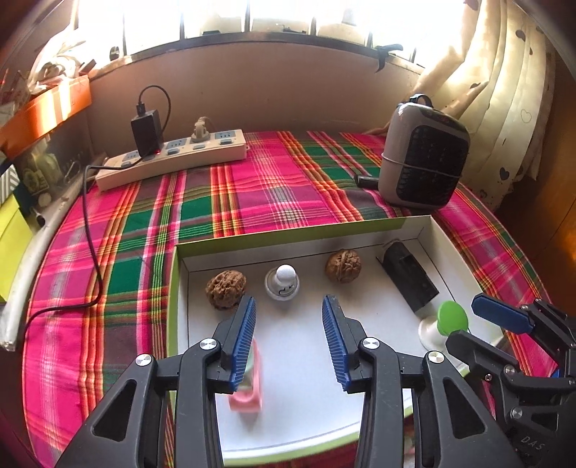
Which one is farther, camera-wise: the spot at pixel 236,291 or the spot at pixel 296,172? the spot at pixel 296,172
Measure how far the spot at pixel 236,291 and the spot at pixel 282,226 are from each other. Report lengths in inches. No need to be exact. 4 inches
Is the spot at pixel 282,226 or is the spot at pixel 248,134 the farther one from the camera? the spot at pixel 248,134
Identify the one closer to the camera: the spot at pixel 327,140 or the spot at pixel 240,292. the spot at pixel 240,292
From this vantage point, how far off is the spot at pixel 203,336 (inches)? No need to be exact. 5 inches
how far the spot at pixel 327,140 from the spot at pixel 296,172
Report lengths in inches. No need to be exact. 6 inches
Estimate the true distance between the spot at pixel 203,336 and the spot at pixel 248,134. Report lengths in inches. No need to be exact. 14 inches
